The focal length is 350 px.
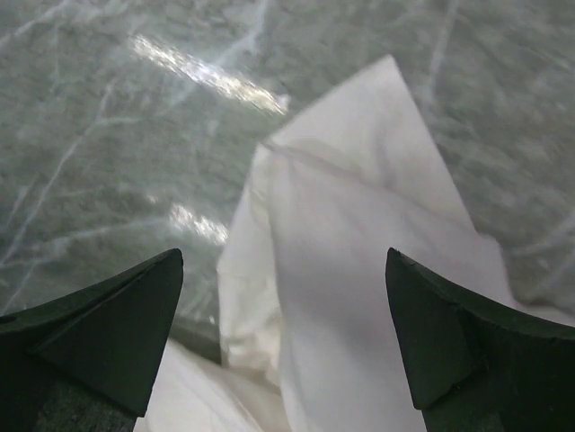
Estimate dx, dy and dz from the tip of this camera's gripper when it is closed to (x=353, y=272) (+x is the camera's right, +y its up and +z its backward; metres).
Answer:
(0.037, -0.012, -0.039)

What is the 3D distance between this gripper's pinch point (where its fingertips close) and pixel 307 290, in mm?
43

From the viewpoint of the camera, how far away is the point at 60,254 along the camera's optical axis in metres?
0.251

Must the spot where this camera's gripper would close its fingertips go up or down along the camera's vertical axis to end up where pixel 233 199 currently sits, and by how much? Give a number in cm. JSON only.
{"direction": "up", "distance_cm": 2.8}

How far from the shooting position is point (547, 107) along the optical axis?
0.697 feet

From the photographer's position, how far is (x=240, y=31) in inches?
8.42

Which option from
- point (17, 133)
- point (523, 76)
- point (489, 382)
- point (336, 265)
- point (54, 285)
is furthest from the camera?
point (54, 285)

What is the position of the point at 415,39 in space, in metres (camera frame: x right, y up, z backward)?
(0.072, 0.104, -0.209)

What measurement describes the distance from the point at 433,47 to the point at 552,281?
172 millimetres

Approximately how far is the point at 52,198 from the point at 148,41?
4.95 inches

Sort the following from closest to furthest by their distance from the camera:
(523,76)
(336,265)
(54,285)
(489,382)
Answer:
(489,382), (336,265), (523,76), (54,285)

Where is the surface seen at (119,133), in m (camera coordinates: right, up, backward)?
(-0.115, 0.053, -0.231)

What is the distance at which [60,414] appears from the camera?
0.075m

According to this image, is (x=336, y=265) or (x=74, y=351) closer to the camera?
(x=74, y=351)

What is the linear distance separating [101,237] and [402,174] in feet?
0.687

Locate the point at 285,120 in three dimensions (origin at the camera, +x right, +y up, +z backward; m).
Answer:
(-0.006, 0.059, -0.223)

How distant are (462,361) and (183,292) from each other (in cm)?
20.9

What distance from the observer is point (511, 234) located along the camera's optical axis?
0.229 meters

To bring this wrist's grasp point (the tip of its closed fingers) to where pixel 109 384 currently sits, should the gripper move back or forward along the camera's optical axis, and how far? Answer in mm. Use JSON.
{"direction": "back", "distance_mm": 58}

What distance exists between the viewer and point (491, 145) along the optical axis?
0.219m

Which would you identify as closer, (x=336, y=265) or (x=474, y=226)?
(x=336, y=265)

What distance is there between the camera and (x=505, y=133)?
217 mm

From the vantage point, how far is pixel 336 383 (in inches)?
7.01

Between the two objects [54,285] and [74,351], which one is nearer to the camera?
[74,351]

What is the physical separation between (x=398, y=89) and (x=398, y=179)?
5.5cm

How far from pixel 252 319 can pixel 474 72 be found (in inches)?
8.44

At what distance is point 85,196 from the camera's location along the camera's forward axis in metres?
0.241
